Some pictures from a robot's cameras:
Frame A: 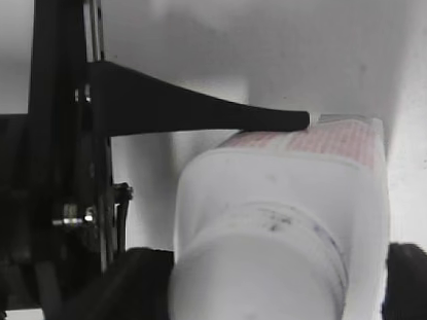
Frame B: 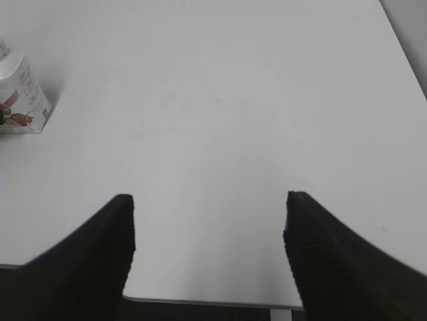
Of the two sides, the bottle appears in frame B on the left.
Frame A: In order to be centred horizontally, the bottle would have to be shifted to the left.
